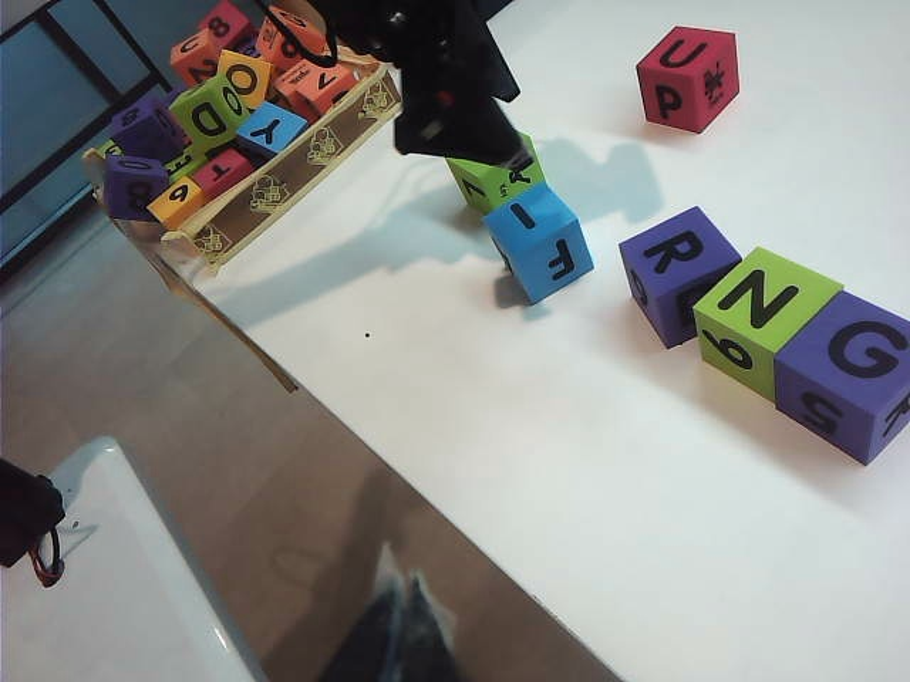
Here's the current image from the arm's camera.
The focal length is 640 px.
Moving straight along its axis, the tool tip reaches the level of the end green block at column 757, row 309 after 22.5 cm.
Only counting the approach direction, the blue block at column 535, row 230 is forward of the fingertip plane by 33.3 cm.
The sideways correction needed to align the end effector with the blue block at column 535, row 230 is 4.9 cm to the right.
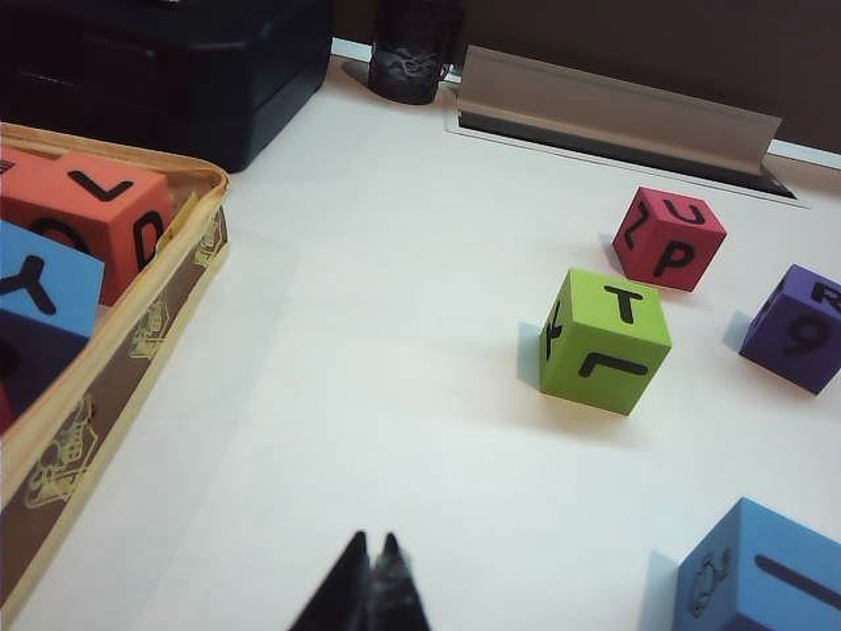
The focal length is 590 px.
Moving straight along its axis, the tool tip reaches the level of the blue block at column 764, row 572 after 6.9 cm.
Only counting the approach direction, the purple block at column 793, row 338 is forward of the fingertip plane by 25.1 cm.
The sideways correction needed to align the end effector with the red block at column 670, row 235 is 17.0 cm to the right.
